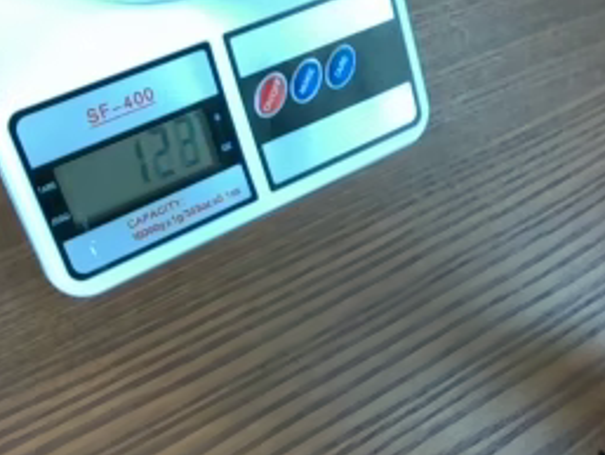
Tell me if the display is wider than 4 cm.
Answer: No.
